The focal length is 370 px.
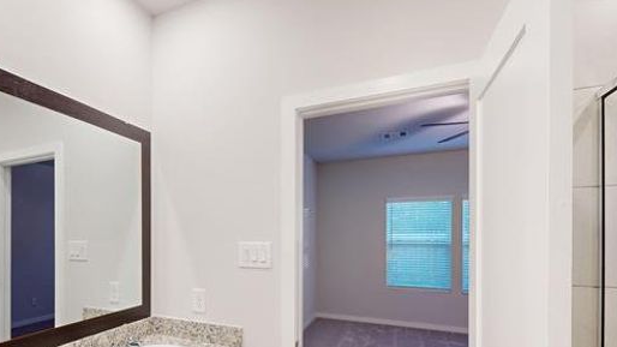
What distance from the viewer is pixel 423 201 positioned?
5.56m

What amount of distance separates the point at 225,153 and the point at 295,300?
780 mm

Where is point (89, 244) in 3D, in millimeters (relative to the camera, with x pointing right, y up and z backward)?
(-1020, -326, -1457)

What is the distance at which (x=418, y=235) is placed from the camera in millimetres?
5552

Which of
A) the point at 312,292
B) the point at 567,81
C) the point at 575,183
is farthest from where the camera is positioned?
the point at 312,292

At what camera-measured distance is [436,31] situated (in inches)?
65.3

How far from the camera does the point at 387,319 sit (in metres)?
5.42

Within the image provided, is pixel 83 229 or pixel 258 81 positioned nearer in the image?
pixel 83 229

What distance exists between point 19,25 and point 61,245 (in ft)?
2.82

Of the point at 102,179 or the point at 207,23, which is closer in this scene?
the point at 102,179

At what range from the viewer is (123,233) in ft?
5.42

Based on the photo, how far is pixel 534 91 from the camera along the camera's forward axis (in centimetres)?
92

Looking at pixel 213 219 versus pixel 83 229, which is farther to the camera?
pixel 213 219

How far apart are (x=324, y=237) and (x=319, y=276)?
24.5 inches

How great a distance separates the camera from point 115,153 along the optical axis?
5.46ft

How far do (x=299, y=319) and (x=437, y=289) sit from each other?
420cm

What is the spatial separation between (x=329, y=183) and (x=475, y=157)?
4.44 metres

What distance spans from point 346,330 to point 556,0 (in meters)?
4.78

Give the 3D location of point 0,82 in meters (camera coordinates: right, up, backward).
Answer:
(-1.10, 0.32, -1.14)

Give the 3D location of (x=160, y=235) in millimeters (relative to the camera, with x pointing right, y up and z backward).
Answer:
(-824, -345, -1808)

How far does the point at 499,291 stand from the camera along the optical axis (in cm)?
110

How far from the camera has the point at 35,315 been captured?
1.14 metres

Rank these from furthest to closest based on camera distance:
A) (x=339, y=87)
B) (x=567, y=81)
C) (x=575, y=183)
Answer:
1. (x=339, y=87)
2. (x=575, y=183)
3. (x=567, y=81)
